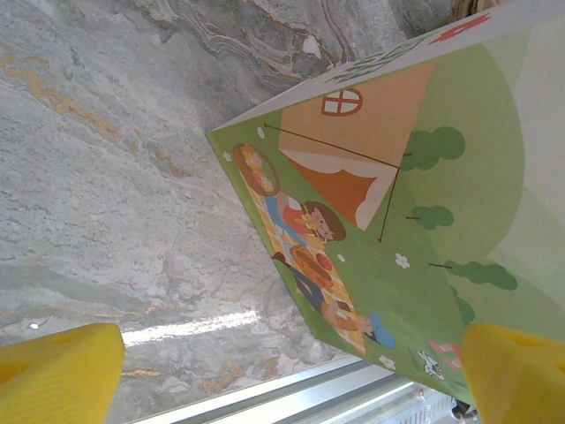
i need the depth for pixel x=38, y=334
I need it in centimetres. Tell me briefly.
From where the picture was taken, pixel x=38, y=334 is about 19.4 cm away.
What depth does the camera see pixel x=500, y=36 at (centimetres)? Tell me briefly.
In this image, the depth of pixel x=500, y=36 is roughly 8.9 cm.
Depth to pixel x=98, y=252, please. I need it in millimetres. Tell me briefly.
The z-distance from the camera to pixel x=98, y=252 is 211 mm.
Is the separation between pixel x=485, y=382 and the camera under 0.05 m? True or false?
False
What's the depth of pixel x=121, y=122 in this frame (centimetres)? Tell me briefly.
Pixel x=121, y=122 lies at roughly 21.6 cm from the camera.
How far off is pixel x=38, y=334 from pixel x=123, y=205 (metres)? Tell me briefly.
In the real scene, pixel x=123, y=205 and pixel x=38, y=334 are separated by 0.086 m, point to point.
